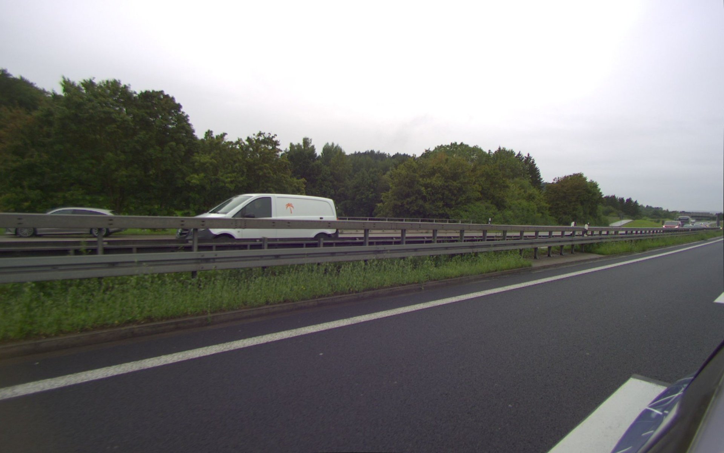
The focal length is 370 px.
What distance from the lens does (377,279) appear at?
8211 millimetres

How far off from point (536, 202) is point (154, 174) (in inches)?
1906

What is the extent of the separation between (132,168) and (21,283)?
21.8 meters

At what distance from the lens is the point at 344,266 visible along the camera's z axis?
781 centimetres

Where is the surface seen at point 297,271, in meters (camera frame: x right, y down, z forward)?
(-1.16, 0.92, 7.22)

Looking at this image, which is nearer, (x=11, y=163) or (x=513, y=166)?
(x=11, y=163)

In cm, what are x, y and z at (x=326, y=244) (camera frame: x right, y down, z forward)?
(-70, 49, 860)

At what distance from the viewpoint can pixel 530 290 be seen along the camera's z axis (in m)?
8.48

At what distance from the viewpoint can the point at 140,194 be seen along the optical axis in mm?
24925

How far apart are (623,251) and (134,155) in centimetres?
3047

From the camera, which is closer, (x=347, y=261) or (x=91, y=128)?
(x=347, y=261)

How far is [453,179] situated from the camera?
1720 inches

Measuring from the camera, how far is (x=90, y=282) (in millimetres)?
5115

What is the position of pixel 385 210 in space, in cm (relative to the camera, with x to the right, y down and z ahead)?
(332, -130, 4325)

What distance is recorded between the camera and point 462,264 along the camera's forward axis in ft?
34.9

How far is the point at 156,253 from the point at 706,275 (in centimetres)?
1447

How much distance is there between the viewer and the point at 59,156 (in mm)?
23361

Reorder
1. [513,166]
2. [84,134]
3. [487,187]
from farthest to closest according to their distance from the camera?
[513,166], [487,187], [84,134]

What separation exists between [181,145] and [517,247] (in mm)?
23515

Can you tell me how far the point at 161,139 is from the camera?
26.2 metres

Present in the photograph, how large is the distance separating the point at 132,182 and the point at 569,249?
25.5 meters

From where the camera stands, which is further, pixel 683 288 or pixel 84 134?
pixel 84 134

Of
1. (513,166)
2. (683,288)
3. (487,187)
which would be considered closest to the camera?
(683,288)
